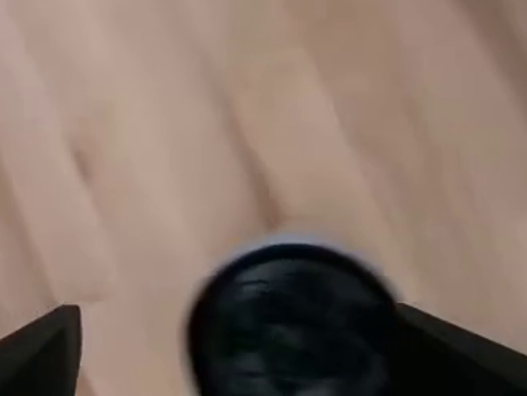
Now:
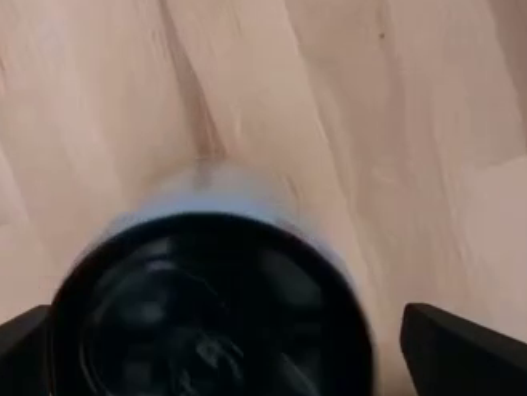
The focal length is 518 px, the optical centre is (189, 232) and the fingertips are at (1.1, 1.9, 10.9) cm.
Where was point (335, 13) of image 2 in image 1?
[372, 100]
